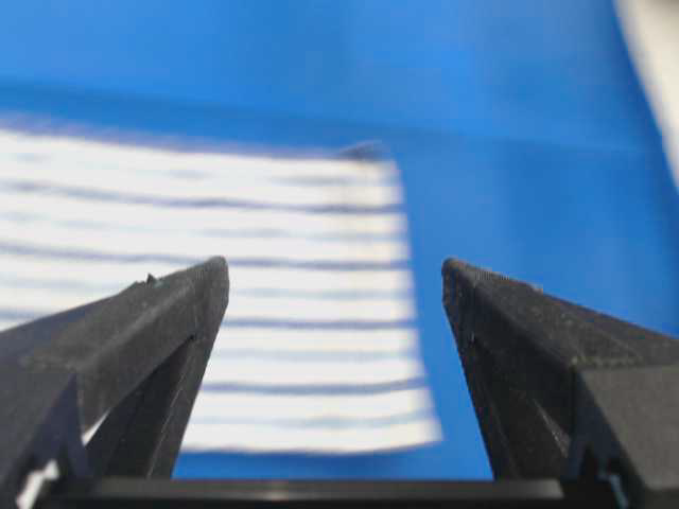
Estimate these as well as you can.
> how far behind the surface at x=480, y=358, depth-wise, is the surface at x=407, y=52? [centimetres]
21.3 centimeters
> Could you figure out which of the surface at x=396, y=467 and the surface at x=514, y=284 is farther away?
the surface at x=396, y=467
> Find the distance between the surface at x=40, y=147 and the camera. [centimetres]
27.8 centimeters
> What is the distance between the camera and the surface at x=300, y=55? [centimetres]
33.5 centimeters
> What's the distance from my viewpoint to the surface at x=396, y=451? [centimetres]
26.9 centimeters
